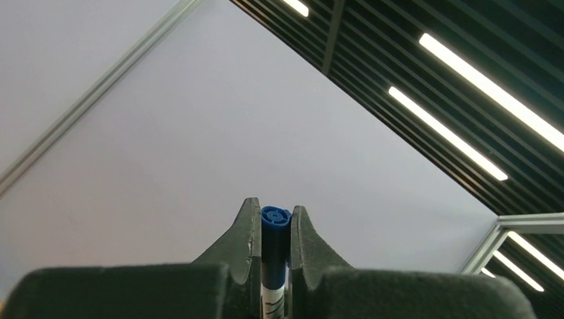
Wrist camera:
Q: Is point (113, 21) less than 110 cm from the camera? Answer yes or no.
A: Yes
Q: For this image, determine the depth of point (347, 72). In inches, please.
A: Close to 111.9 in.
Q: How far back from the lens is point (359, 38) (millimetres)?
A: Point (359, 38) sits about 2399 mm away.
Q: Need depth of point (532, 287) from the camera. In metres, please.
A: It's 3.352 m away.
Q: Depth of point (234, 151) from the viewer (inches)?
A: Its depth is about 33.8 in.
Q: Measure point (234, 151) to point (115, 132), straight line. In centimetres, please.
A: roughly 32.5 cm
